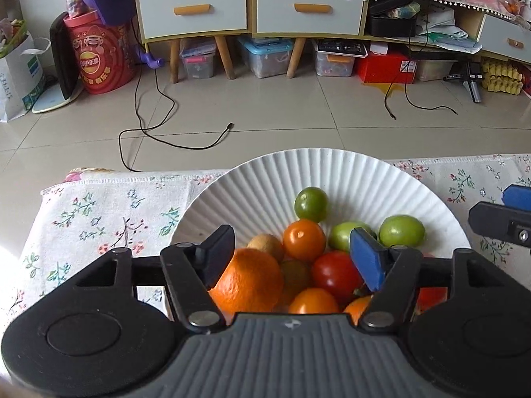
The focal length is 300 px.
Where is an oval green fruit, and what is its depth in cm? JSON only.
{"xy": [399, 230], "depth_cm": 19.0}
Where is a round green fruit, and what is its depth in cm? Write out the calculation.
Pixel: (311, 203)
Edge pixels: (295, 200), (327, 207)
Size in the image = √((327 − 295)² + (207 − 200)²) = 33 px
Physical size ≈ 2.4 cm
Distance = focal length × physical size / size in the image = 300 × 2.4 / 33 = 21.8 cm
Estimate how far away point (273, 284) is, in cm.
15.5
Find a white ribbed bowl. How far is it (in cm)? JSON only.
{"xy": [253, 198], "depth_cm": 22.2}
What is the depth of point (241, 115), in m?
0.898
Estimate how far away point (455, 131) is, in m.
0.912
